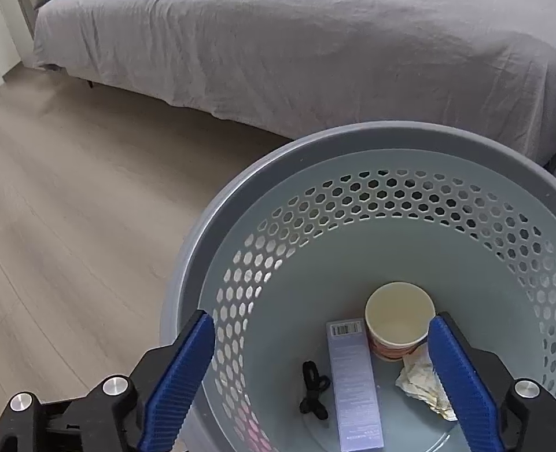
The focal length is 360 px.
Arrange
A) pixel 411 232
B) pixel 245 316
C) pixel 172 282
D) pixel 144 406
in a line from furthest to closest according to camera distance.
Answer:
pixel 411 232, pixel 245 316, pixel 172 282, pixel 144 406

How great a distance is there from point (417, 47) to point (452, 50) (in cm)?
4.4

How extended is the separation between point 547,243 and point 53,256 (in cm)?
101.3

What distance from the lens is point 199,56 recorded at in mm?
617

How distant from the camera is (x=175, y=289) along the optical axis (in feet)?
0.585

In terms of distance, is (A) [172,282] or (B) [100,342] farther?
(B) [100,342]

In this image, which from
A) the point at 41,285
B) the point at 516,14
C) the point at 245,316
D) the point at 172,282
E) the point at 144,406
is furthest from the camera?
the point at 41,285

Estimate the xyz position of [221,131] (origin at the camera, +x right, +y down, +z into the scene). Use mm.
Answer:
(-166, -272, 993)

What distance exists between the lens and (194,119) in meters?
1.052

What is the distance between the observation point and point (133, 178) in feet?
3.083

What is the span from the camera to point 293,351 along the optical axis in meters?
0.345

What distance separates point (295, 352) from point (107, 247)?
639 mm

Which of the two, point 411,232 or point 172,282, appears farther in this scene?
point 411,232

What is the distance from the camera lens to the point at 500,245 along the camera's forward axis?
9.37 inches

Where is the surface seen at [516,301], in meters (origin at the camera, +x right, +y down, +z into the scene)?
(0.189, 0.062, 0.233)

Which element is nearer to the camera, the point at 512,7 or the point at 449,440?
the point at 449,440

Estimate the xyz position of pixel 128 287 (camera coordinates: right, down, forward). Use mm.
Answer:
(-335, 135, 730)

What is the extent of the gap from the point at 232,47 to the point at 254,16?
0.080 meters

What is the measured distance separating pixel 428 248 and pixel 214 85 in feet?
1.720

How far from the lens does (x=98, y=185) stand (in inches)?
37.39

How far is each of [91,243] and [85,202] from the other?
166mm

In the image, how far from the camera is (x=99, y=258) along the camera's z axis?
790 mm

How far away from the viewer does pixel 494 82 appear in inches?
13.00
